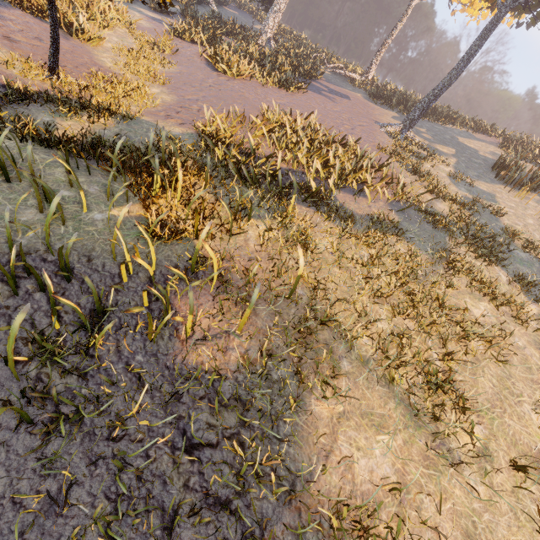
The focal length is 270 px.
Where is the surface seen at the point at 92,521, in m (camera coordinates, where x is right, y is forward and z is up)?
(-1.56, 2.38, -2.22)

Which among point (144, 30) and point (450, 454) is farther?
point (144, 30)

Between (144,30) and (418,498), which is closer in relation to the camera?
(418,498)

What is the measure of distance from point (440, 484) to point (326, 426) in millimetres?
1601

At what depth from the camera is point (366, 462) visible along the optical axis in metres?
3.39

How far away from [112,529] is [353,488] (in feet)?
8.23

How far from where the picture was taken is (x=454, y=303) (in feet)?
21.0

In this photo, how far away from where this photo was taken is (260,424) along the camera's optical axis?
10.6 ft

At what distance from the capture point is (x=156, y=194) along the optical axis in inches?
231

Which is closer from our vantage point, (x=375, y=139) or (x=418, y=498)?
(x=418, y=498)

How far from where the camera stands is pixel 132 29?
614 inches

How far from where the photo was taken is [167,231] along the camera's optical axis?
4828 mm

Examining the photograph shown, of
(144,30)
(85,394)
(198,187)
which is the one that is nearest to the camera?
(85,394)

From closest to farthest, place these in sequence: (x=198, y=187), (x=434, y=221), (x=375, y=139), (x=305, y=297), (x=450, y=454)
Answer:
(x=450, y=454) < (x=305, y=297) < (x=198, y=187) < (x=434, y=221) < (x=375, y=139)

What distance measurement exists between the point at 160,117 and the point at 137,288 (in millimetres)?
7484

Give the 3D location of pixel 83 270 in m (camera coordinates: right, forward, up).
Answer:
(-2.79, 4.05, -0.01)

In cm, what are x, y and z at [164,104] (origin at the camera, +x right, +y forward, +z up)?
(-397, 1021, 627)

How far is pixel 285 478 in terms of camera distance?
9.94 ft

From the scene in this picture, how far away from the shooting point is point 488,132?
23.8 meters

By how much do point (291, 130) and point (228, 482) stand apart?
11.6 m

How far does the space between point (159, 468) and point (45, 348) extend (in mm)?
1870

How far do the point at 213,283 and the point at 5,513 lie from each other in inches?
121

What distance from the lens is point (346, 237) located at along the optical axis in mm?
7023
